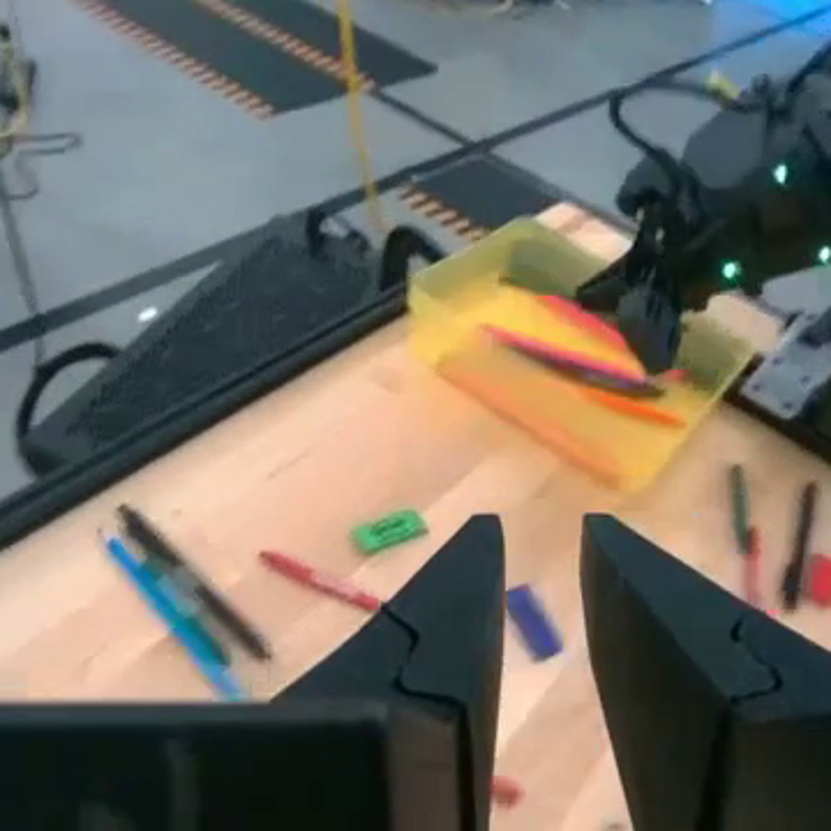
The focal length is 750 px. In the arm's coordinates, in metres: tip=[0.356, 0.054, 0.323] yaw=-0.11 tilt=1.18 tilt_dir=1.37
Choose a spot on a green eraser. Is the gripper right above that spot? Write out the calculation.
Green eraser: at (386, 532)
Where the gripper would land: below the picture
Offset right in the picture ~ 0.000 m
Offset up in the picture ~ 0.254 m
Picture right, in the arm's axes = (cos(yaw), sin(yaw)) = (cos(-0.11), sin(-0.11)) = (0.994, -0.110)
Picture up, in the arm's axes = (-sin(yaw), cos(yaw)) = (0.110, 0.994)
Move = offset right * picture right + offset up * picture up = 0.000 * (0.994, -0.110) + 0.254 * (0.110, 0.994) = (0.028, 0.252) m
Goal = tip + move = (0.356, 0.054) + (0.028, 0.252) = (0.384, 0.306) m
Length of the move = sqrt(0.028**2 + 0.252**2) = 0.254 m
Lined up (within 0.02 m)? 0.254 >= 0.02, so no
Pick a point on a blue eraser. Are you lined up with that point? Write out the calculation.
Blue eraser: at (527, 622)
Where the gripper would land: below the picture
Offset right in the picture ~ 0.096 m
Offset up in the picture ~ 0.197 m
Picture right, in the arm's axes = (cos(yaw), sin(yaw)) = (cos(-0.11), sin(-0.11)) = (0.994, -0.110)
Picture up, in the arm's axes = (-sin(yaw), cos(yaw)) = (0.110, 0.994)
Move = offset right * picture right + offset up * picture up = 0.096 * (0.994, -0.110) + 0.197 * (0.110, 0.994) = (0.117, 0.185) m
Goal = tip + move = (0.356, 0.054) + (0.117, 0.185) = (0.473, 0.239) m
Length of the move = sqrt(0.117**2 + 0.185**2) = 0.219 m
Lined up (within 0.02 m)? 0.219 >= 0.02, so no
